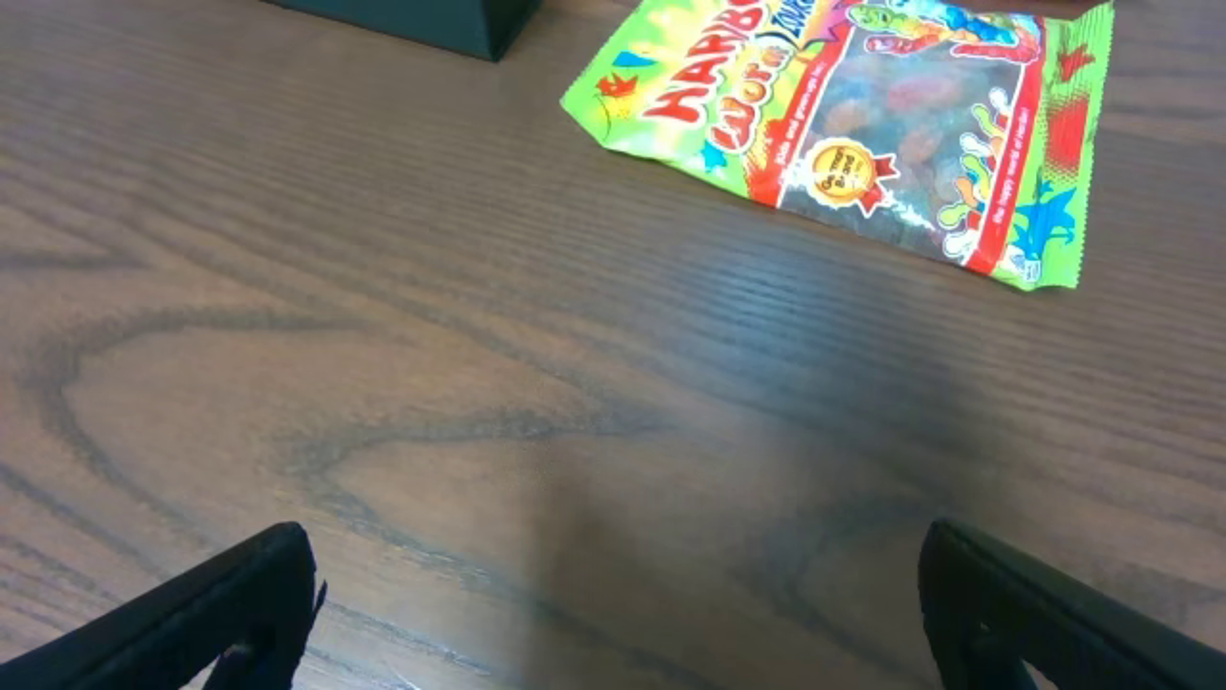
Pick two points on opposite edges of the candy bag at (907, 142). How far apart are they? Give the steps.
Physical size ≈ 18.2 cm
Endpoints: (593, 136), (1093, 147)
Size in pixels = √((1093 - 593)² + (147 - 136)²) = 500 px
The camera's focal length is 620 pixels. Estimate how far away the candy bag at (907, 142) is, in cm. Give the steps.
Distance from the camera = focal length · physical size / size in pixels = 620 · 18.2 / 500 = 22.6 cm
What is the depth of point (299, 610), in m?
0.094
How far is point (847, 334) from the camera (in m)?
0.209
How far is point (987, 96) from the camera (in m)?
0.227
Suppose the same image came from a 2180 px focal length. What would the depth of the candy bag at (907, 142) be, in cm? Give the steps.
Distance from the camera = focal length · physical size / size in pixels = 2180 · 18.2 / 500 = 79.4 cm
